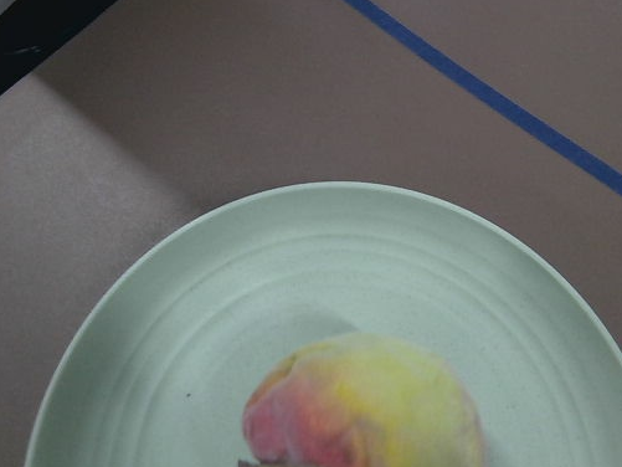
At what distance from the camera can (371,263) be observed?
255mm

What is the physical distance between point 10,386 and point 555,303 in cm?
23.1

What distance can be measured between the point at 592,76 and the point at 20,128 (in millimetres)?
300

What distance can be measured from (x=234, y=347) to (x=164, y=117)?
0.126m

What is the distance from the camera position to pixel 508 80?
0.983 feet

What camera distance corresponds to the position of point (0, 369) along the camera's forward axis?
0.825 feet

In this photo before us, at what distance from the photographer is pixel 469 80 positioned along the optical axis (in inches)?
11.81

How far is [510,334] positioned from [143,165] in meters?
0.189

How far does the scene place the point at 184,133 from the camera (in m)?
0.291

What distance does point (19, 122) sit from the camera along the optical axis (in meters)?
0.294

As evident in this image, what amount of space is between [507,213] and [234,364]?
0.145 m

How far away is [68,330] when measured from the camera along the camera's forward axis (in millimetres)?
257

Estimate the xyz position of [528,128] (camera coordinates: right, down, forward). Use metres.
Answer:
(0.111, -0.053, 0.289)

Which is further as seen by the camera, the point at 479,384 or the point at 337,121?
the point at 337,121

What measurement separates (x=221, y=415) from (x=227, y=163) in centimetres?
11.9

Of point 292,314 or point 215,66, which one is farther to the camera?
point 215,66

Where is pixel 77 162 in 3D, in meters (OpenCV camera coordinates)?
(-0.117, -0.036, 0.286)

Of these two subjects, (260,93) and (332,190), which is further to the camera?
(260,93)

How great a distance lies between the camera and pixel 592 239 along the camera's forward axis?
0.882 feet

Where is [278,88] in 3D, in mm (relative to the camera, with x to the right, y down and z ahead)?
(-17, -76, 299)

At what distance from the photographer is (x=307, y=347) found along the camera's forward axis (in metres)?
0.247
